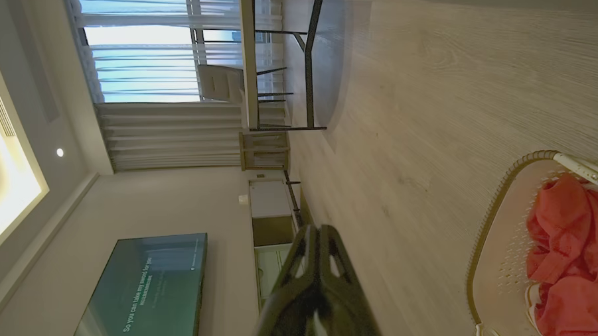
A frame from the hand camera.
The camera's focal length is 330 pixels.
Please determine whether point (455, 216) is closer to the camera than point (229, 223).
Yes
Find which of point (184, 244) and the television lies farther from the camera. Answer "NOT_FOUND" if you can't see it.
Point (184, 244)
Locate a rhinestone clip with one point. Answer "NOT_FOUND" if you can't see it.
NOT_FOUND
